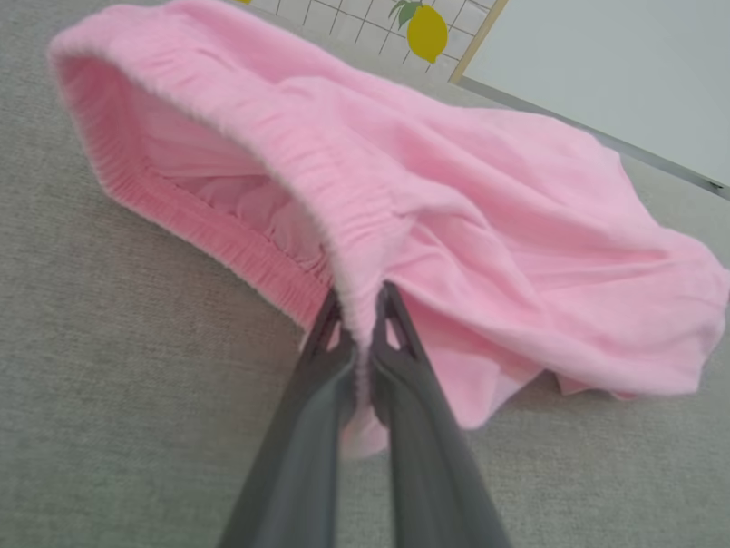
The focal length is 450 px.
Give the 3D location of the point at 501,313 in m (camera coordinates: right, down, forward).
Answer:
(0.044, 0.013, 0.146)

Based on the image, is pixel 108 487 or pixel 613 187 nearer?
pixel 108 487

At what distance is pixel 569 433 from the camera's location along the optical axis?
188 mm

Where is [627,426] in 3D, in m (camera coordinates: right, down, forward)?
(0.119, 0.069, 0.203)

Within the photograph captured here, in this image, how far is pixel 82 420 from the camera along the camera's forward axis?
4.76 inches

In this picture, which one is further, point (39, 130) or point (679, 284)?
point (679, 284)

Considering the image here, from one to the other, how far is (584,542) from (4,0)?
1.144ft

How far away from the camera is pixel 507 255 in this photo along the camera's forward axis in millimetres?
148

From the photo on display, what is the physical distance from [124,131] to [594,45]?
110.1cm

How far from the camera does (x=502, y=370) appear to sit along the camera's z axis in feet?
0.508

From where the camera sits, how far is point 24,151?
0.155 m

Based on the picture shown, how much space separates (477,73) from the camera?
3.310 feet

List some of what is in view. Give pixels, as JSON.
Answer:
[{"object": "gathered waistband", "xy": [257, 125]}]

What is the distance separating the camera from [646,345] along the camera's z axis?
0.178 meters

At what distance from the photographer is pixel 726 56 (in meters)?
0.976

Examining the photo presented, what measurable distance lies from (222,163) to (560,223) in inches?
4.91

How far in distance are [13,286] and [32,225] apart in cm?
2.4

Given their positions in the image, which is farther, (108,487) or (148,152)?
(148,152)
